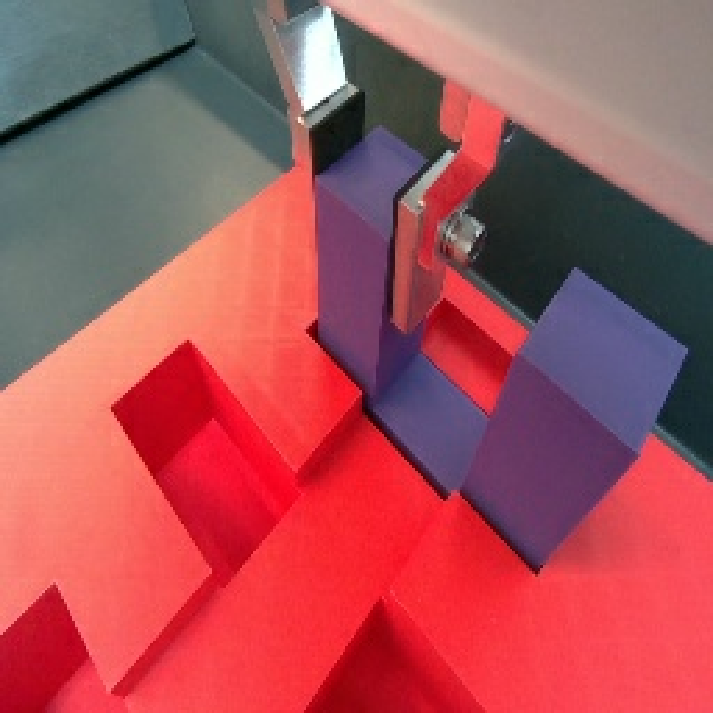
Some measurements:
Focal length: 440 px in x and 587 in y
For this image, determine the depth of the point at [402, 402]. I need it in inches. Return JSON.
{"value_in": 6.7}

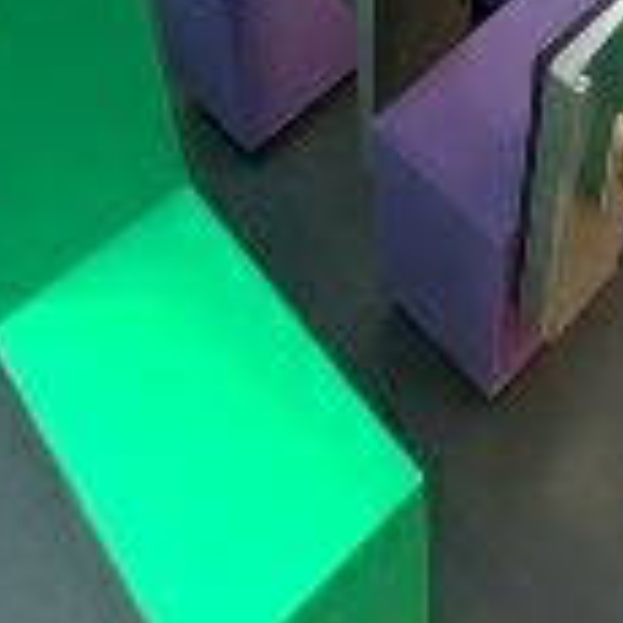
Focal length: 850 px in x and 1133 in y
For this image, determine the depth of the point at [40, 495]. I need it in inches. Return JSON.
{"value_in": 6.1}

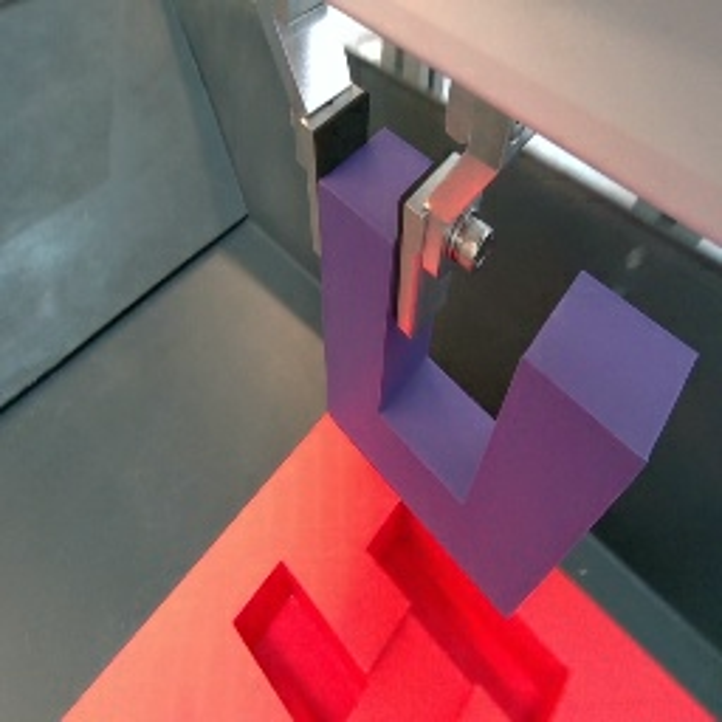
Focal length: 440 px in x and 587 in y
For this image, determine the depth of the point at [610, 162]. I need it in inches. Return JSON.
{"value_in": 2.6}

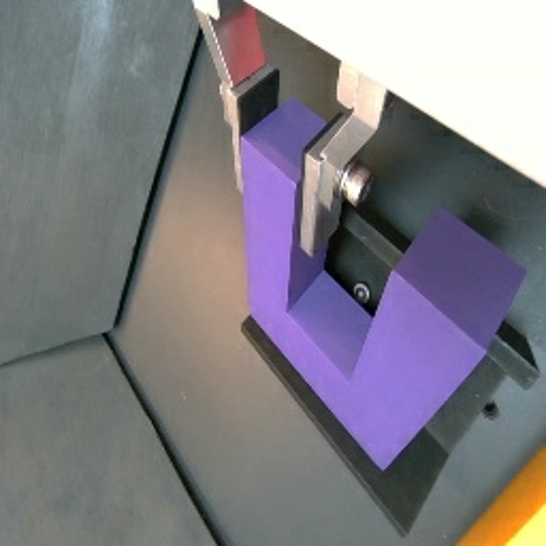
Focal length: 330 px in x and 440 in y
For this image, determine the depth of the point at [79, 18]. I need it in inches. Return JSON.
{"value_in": 9.9}

